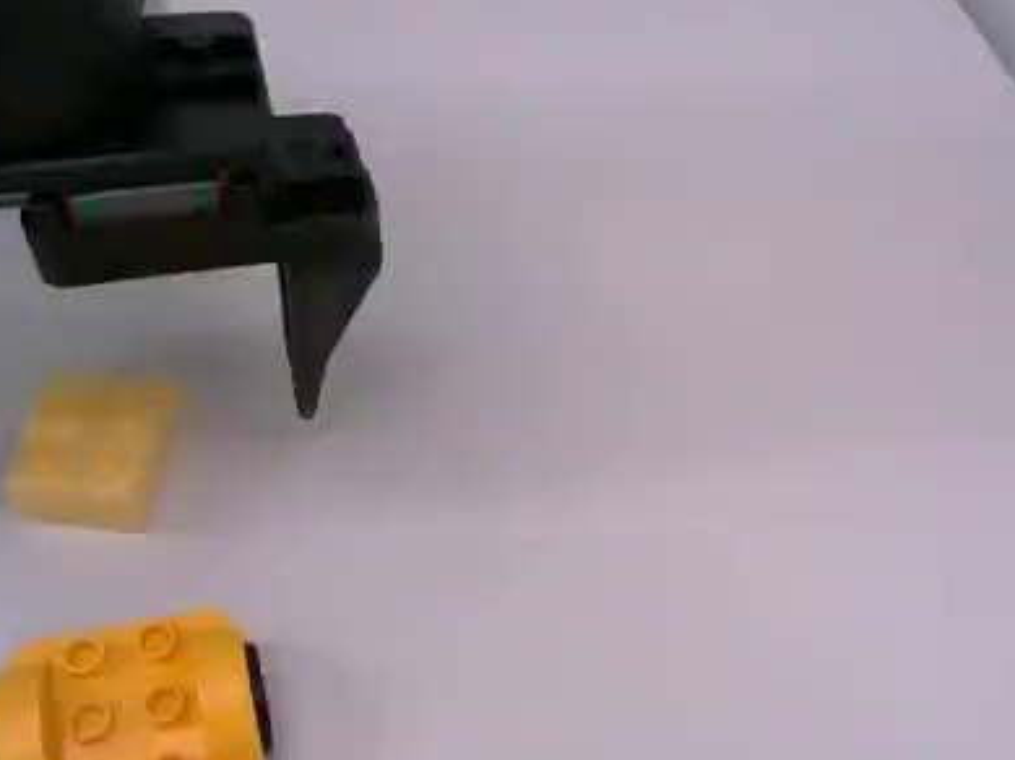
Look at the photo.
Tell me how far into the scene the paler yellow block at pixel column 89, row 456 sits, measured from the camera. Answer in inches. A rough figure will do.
roughly 11 in
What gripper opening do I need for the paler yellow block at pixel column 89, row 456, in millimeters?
roughly 35 mm
